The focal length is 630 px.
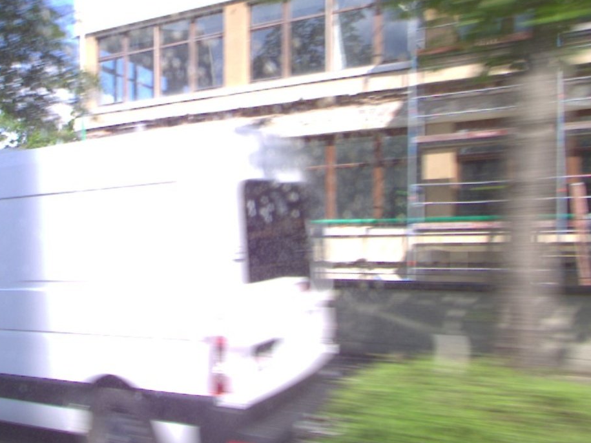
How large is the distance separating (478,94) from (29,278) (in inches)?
135

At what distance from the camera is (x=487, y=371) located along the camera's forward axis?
5.37 m

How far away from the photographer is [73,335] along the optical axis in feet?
14.1

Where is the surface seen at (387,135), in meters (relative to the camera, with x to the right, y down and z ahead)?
(2.11, -1.97, 16.34)

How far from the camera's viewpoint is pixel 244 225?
566cm

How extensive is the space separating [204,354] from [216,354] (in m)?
0.10

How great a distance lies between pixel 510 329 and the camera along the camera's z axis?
26.6 feet

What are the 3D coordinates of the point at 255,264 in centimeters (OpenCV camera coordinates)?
(-38, 38, 581)

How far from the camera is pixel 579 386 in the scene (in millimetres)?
7601

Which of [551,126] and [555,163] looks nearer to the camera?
[551,126]

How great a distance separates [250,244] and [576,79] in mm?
3512

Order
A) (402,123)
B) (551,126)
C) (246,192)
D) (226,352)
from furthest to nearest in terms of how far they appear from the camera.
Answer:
(402,123) > (551,126) > (246,192) > (226,352)

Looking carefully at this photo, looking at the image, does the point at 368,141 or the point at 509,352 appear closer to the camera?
the point at 509,352

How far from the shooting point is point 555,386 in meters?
7.55

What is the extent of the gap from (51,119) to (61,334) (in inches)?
225

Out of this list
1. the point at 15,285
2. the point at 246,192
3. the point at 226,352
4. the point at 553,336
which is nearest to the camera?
the point at 15,285

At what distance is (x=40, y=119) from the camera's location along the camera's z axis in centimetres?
917

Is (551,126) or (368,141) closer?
(551,126)

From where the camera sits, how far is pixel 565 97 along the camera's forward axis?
16.7 m

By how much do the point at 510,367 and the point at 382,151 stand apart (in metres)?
12.8

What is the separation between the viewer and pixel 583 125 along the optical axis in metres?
17.3

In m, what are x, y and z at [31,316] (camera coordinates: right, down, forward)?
(-1.96, 0.68, 4.46)

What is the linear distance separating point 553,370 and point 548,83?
3164mm
